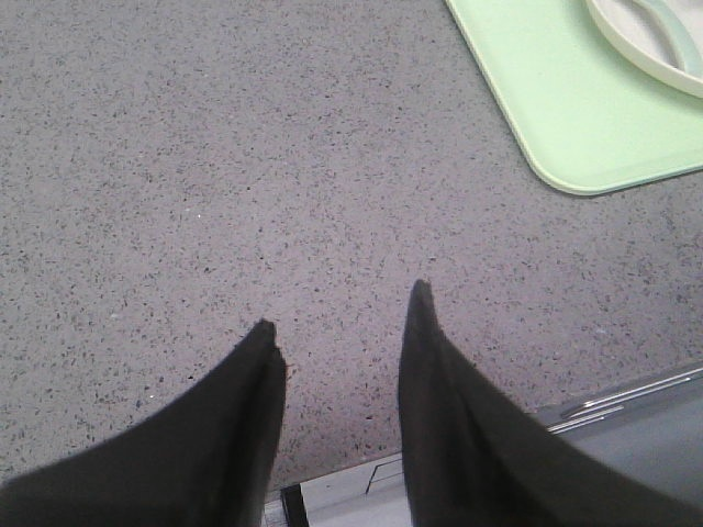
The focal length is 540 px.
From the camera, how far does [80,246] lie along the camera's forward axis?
0.33m

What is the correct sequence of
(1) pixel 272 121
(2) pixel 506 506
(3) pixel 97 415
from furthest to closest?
(1) pixel 272 121 > (3) pixel 97 415 > (2) pixel 506 506

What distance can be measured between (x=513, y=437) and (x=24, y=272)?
1.083 ft

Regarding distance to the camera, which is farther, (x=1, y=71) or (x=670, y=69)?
(x=1, y=71)

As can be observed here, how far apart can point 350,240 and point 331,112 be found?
0.337ft

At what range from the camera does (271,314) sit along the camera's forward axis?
0.31 m

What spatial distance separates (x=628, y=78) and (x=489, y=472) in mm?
389

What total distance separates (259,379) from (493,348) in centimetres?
22.5

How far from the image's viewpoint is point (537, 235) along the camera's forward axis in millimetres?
331

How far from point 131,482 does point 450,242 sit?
0.925ft

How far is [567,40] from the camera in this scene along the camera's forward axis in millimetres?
405

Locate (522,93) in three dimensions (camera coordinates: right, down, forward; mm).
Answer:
(120, -103, 382)

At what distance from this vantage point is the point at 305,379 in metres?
0.29

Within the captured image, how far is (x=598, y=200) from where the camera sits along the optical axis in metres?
0.34

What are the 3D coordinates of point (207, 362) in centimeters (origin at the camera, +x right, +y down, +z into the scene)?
(-8.0, 6.8, 29.7)

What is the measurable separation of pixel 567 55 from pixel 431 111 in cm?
11.4

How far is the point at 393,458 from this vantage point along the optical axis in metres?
0.27

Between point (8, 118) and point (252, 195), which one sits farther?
point (8, 118)

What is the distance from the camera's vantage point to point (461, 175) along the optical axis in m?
0.35

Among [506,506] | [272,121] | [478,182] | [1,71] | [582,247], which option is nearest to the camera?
[506,506]

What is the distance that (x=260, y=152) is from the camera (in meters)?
0.36

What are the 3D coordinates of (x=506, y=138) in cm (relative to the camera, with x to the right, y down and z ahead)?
(10.5, -6.8, 36.6)

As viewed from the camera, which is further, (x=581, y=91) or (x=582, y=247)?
(x=581, y=91)
